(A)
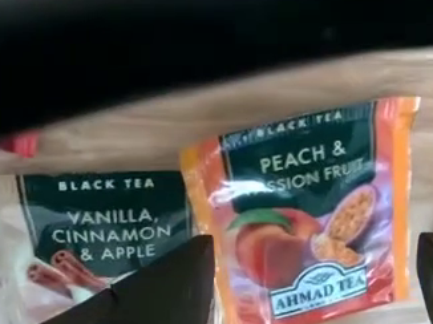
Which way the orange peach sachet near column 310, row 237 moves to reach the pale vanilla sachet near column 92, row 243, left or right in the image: left.
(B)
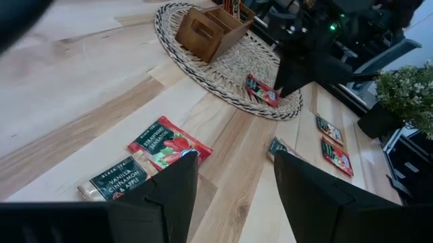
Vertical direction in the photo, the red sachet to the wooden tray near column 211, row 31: up.
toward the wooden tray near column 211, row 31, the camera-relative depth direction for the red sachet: farther
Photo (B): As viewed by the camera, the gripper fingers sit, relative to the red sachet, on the right.
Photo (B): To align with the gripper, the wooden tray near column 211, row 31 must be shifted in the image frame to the right.
